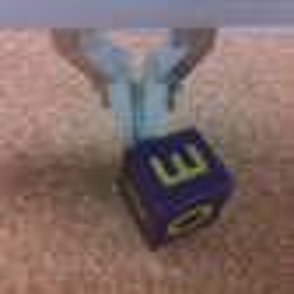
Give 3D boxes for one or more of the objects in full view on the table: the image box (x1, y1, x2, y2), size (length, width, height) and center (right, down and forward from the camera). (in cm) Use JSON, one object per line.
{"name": "purple letter cube", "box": [122, 130, 234, 248], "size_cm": [4.3, 4.3, 3.5], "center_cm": [1.2, 1.7, 16.9]}

